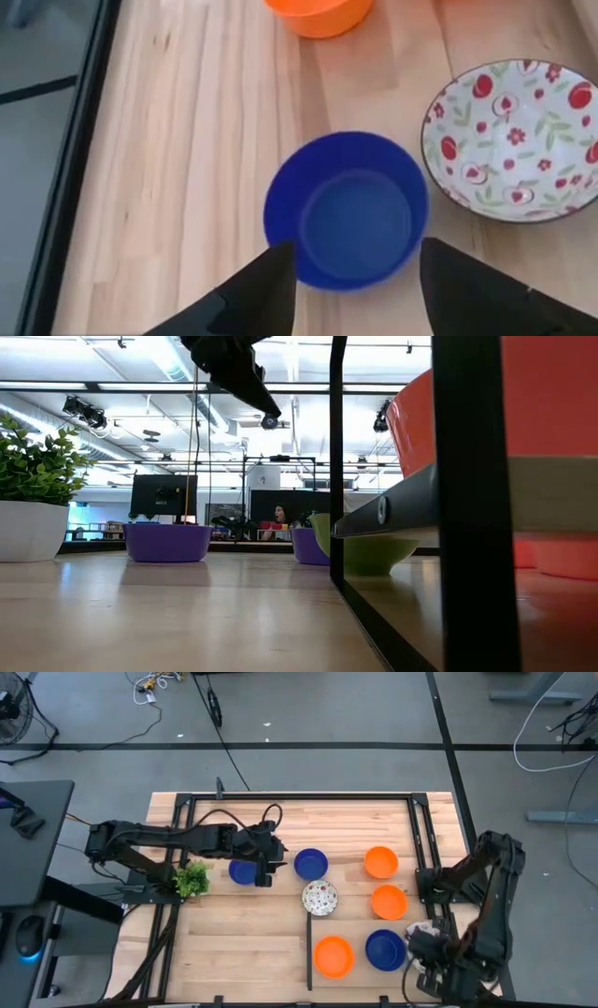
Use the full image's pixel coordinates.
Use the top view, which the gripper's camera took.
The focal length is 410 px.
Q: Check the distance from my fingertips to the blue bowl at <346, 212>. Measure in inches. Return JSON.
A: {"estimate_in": 8.7}
